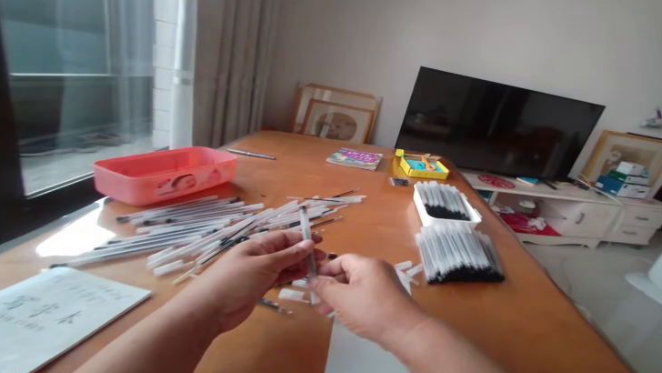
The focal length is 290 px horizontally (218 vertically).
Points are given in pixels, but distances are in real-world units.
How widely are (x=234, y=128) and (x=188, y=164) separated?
2.145 feet

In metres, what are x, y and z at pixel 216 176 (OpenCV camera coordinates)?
(-0.229, -0.036, 0.725)

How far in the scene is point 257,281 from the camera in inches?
13.30

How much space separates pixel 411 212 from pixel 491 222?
207 mm

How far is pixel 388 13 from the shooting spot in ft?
5.17

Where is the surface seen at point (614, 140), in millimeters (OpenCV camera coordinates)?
(2331, -462, 1837)

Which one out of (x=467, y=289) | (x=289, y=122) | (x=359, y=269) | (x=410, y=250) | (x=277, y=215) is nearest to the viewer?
(x=359, y=269)

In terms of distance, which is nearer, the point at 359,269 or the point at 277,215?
the point at 359,269

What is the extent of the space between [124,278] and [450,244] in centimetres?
46.1

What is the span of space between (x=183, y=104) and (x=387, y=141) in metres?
1.02

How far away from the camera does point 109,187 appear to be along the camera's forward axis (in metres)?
0.66

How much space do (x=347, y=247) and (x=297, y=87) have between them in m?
1.61

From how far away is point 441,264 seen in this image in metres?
0.48

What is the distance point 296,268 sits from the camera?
41.6cm

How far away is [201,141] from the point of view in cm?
132.1

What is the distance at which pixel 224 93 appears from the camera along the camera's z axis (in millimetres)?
1252

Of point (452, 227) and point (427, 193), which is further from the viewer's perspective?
point (427, 193)

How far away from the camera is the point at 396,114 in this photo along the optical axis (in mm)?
1687

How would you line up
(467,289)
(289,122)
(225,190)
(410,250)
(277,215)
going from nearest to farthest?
(467,289), (410,250), (277,215), (225,190), (289,122)

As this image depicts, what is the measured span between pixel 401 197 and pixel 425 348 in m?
0.56

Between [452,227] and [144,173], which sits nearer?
[452,227]

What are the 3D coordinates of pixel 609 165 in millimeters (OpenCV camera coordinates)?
(2254, -178, 1857)

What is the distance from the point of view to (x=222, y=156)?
835 millimetres
